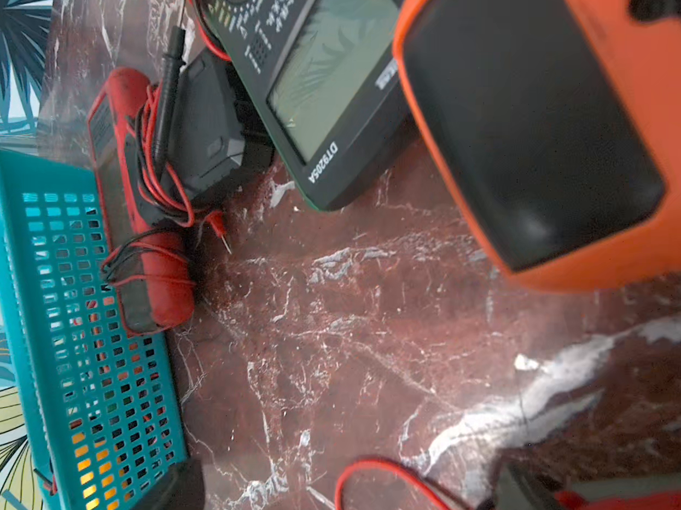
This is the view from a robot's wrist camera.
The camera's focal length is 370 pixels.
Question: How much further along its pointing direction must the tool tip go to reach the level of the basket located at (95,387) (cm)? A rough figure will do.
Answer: 17cm or so.

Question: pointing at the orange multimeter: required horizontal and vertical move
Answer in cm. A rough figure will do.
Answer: The move is 5cm right and 8cm up.

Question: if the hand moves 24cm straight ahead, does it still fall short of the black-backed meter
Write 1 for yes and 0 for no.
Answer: 0

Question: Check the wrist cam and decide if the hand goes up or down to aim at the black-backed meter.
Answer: Go up to aim at the black-backed meter.

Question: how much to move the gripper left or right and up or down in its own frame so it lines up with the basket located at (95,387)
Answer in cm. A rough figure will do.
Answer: It's 21cm left and 13cm down.

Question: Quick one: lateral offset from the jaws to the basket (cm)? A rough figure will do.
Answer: Best guess: 21cm left.

